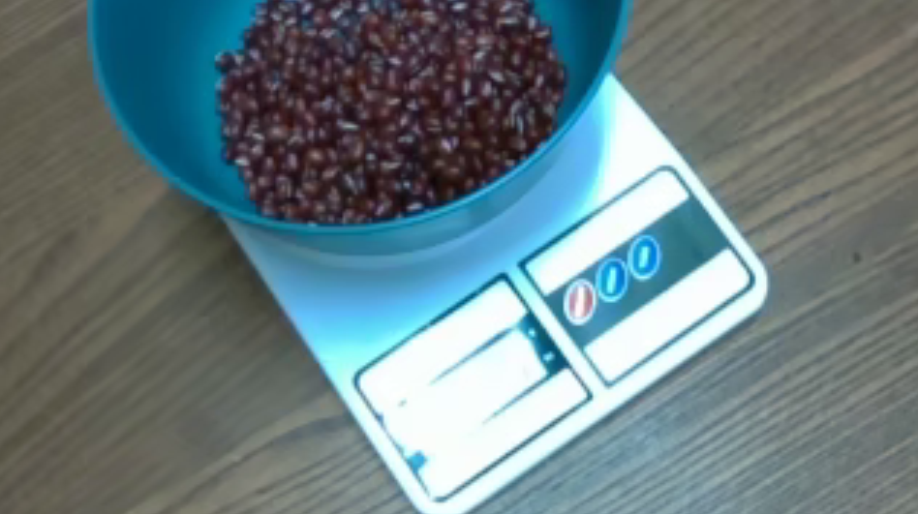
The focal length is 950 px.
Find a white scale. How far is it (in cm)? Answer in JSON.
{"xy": [495, 335], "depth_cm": 34.2}
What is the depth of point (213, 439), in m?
0.36
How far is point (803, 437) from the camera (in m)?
0.34
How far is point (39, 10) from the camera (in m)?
0.42
